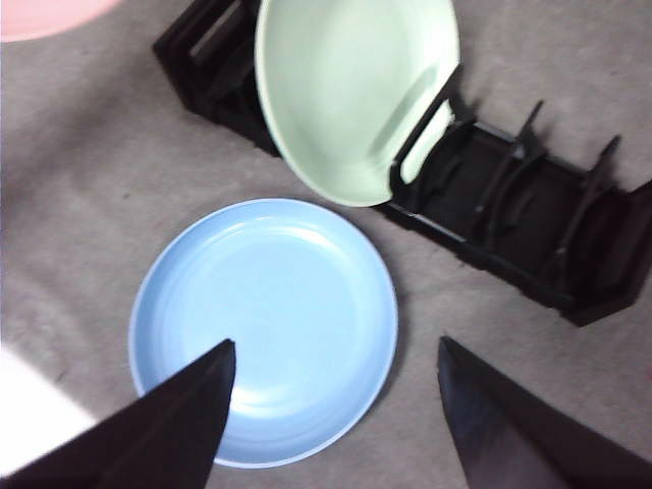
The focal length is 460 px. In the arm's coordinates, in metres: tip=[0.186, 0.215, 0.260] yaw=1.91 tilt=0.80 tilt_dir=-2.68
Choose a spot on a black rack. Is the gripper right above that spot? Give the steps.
Black rack: pixel (544, 223)
Spot straight below the gripper: (372, 414)
Offset right in the picture: about 0.145 m
Offset up in the picture: about 0.146 m
Picture right, in the arm's axes = (cos(yaw), sin(yaw)) = (cos(1.91), sin(1.91)) = (-0.333, 0.943)
Picture up, in the arm's axes = (-sin(yaw), cos(yaw)) = (-0.943, -0.333)
Move = offset right * picture right + offset up * picture up = 0.145 * (-0.333, 0.943) + 0.146 * (-0.943, -0.333) = (-0.186, 0.088) m
Target = tip + move = (0.186, 0.215) + (-0.186, 0.088) = (0.000, 0.303) m
Length of the move = sqrt((-0.186)^2 + 0.088^2) = 0.206 m
Lined up (within 0.02 m)? 0.206 >= 0.02, so no
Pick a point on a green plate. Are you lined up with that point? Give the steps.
Green plate: pixel (351, 70)
Spot straight below the gripper: (372, 414)
Offset right in the picture: about -0.005 m
Offset up in the picture: about 0.240 m
Picture right, in the arm's axes = (cos(yaw), sin(yaw)) = (cos(1.91), sin(1.91)) = (-0.333, 0.943)
Picture up, in the arm's axes = (-sin(yaw), cos(yaw)) = (-0.943, -0.333)
Move = offset right * picture right + offset up * picture up = -0.005 * (-0.333, 0.943) + 0.240 * (-0.943, -0.333) = (-0.225, -0.085) m
Target = tip + move = (0.186, 0.215) + (-0.225, -0.085) = (-0.039, 0.130) m
Length of the move = sqrt((-0.225)^2 + (-0.085)^2) = 0.241 m
Lined up (within 0.02 m)? 0.241 >= 0.02, so no
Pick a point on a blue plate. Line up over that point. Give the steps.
Blue plate: pixel (275, 275)
Spot straight below the gripper: (372, 414)
Offset right in the picture: about -0.075 m
Offset up in the picture: about 0.105 m
Picture right, in the arm's axes = (cos(yaw), sin(yaw)) = (cos(1.91), sin(1.91)) = (-0.333, 0.943)
Picture up, in the arm's axes = (-sin(yaw), cos(yaw)) = (-0.943, -0.333)
Move = offset right * picture right + offset up * picture up = -0.075 * (-0.333, 0.943) + 0.105 * (-0.943, -0.333) = (-0.074, -0.106) m
Target = tip + move = (0.186, 0.215) + (-0.074, -0.106) = (0.112, 0.109) m
Length of the move = sqrt((-0.074)^2 + (-0.106)^2) = 0.129 m
Already lined up (within 0.02 m)? 0.129 >= 0.02, so no
